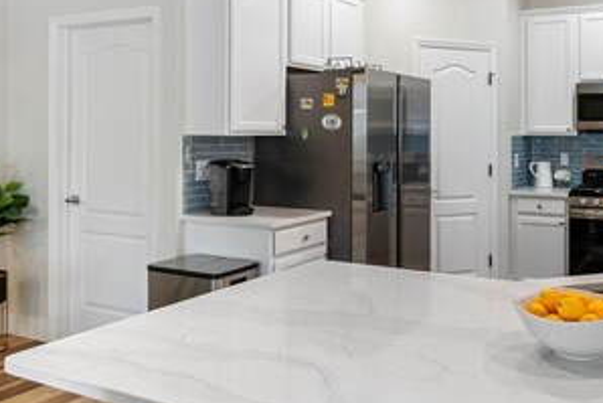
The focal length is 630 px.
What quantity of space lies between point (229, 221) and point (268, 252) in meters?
0.29

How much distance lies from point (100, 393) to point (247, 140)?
2984 millimetres

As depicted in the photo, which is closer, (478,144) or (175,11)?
(175,11)

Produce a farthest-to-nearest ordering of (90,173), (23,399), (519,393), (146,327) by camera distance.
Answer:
1. (90,173)
2. (23,399)
3. (146,327)
4. (519,393)

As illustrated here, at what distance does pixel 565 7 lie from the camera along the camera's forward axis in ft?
16.2

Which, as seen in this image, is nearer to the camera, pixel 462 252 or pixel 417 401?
pixel 417 401

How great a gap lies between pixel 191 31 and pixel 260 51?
0.39m

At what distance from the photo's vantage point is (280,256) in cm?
353

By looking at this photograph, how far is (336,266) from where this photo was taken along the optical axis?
7.30 feet

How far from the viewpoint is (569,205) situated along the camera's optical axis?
4.65 meters

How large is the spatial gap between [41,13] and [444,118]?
2814 mm

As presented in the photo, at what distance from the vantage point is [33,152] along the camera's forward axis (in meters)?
4.50

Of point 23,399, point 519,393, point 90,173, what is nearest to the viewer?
point 519,393

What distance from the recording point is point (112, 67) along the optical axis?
13.6ft

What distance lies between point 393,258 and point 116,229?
169 centimetres

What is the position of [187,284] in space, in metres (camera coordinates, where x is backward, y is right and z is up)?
(-3.46, -0.54, -0.40)

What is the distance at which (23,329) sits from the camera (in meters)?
4.67

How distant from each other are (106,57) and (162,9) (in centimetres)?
58

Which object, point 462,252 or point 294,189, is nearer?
point 294,189

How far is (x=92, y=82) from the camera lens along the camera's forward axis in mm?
4244

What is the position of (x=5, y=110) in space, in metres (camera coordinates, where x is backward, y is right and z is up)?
(-4.59, -1.89, 0.63)

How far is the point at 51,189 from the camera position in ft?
14.5

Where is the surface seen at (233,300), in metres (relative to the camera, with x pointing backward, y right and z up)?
(-1.87, -0.17, -0.26)
